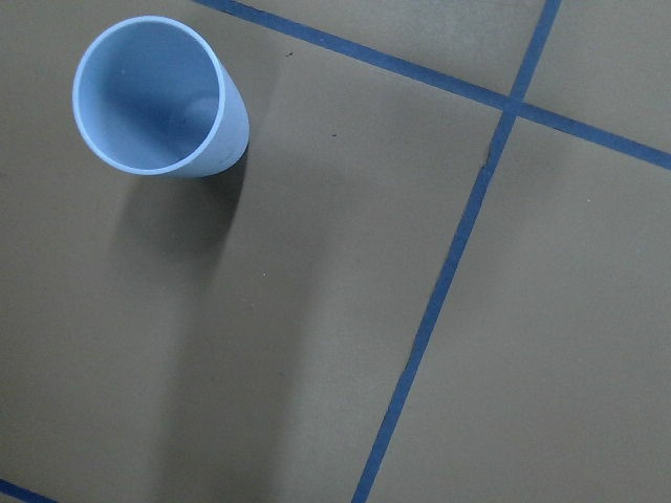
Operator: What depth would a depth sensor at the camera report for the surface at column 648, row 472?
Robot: Estimated at 34.4 centimetres.
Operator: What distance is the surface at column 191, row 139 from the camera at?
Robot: The surface at column 191, row 139 sits about 34.6 centimetres away.
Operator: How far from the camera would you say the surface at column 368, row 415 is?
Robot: Somewhere near 35.3 centimetres.
